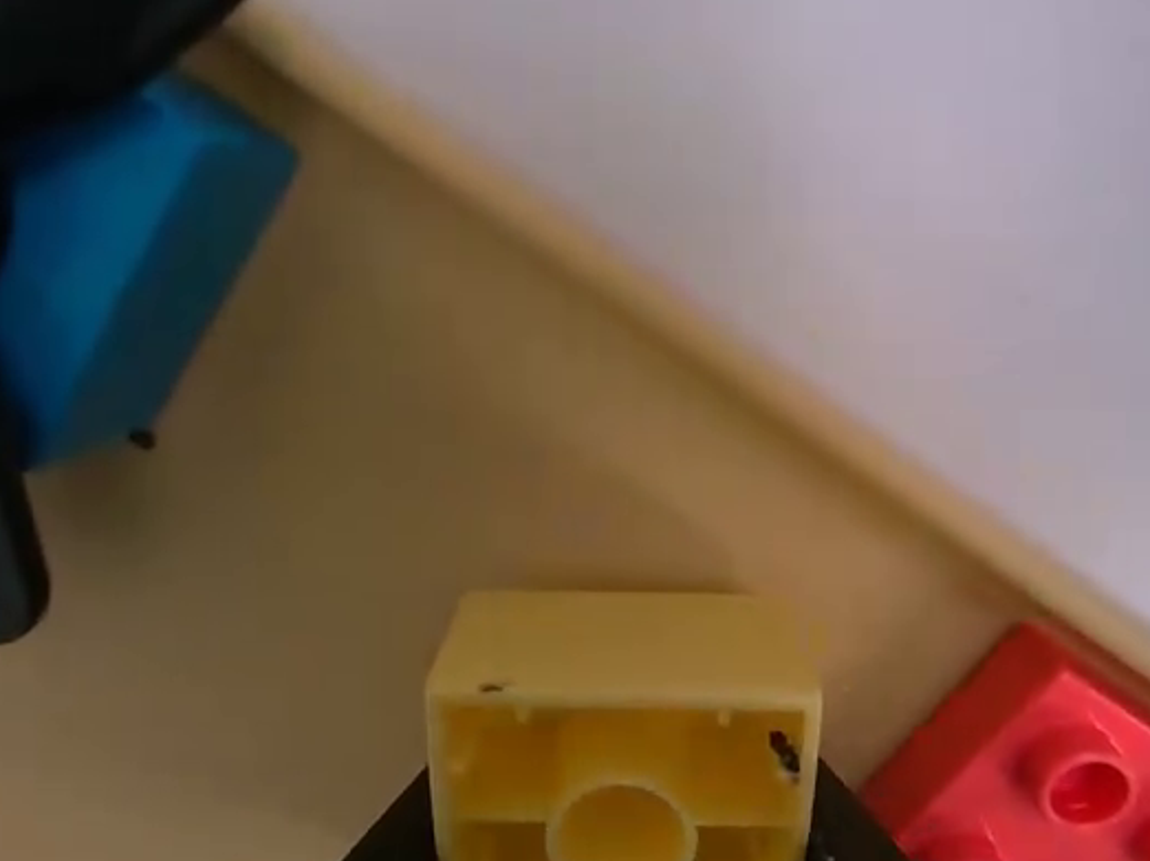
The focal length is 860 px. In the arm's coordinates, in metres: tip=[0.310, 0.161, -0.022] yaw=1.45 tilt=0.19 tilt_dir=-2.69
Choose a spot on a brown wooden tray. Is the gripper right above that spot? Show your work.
Brown wooden tray: at (446, 439)
Going straight down, the gripper lands at: (620, 800)
Offset right in the image ≈ -0.018 m
Offset up in the image ≈ 0.039 m
Image right, in the arm's axes = (cos(yaw), sin(yaw)) = (cos(1.45), sin(1.45)) = (0.121, 0.993)
Image up, in the arm's axes = (-sin(yaw), cos(yaw)) = (-0.993, 0.121)
Move = offset right · image right + offset up · image up = -0.018 · (0.121, 0.993) + 0.039 · (-0.993, 0.121) = (-0.041, -0.013) m
New position = tip + move = (0.310, 0.161) + (-0.041, -0.013) = (0.269, 0.148) m
Distance to move = √((-0.041)² + (-0.013)²) = 0.043 m
Lined up (within 0.02 m)? 0.043 ≥ 0.02, so no
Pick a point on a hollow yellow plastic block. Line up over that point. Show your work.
Hollow yellow plastic block: at (624, 652)
Going straight down, the gripper lands at: (620, 800)
Offset right in the image ≈ 0.001 m
Offset up in the image ≈ 0.023 m
Image right, in the arm's axes = (cos(yaw), sin(yaw)) = (cos(1.45), sin(1.45)) = (0.121, 0.993)
Image up, in the arm's axes = (-sin(yaw), cos(yaw)) = (-0.993, 0.121)
Move = offset right · image right + offset up · image up = 0.001 · (0.121, 0.993) + 0.023 · (-0.993, 0.121) = (-0.023, 0.004) m
New position = tip + move = (0.310, 0.161) + (-0.023, 0.004) = (0.287, 0.165) m
Distance to move = √((-0.023)² + 0.004²) = 0.023 m
Lined up already (within 0.02 m)? 0.023 ≥ 0.02, so no
